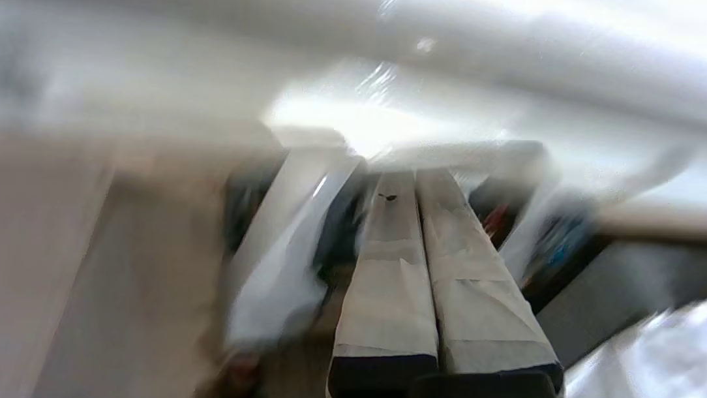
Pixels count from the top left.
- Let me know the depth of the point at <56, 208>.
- 71.0 centimeters
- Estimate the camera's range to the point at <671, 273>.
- 100.0 centimeters
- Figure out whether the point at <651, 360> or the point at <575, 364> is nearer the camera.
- the point at <651, 360>
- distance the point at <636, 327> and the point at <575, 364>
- 17.7 centimeters
